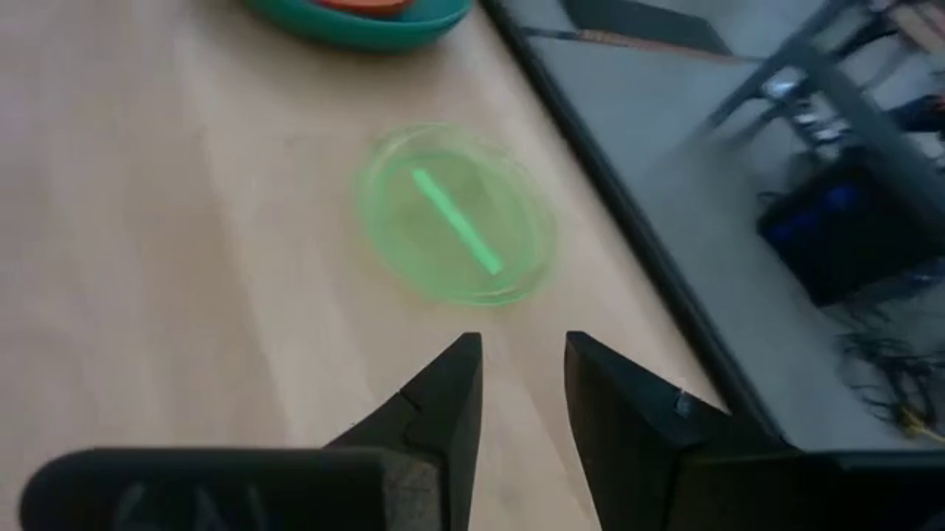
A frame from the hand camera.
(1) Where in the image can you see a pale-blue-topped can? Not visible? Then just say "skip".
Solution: skip
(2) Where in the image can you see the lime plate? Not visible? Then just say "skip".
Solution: [455, 238]
